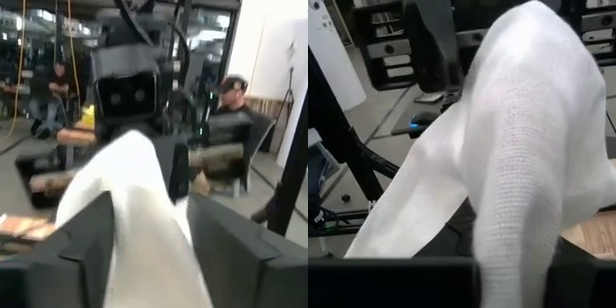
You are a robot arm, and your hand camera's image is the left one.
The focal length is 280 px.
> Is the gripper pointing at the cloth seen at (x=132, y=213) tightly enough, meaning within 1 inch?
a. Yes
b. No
a.
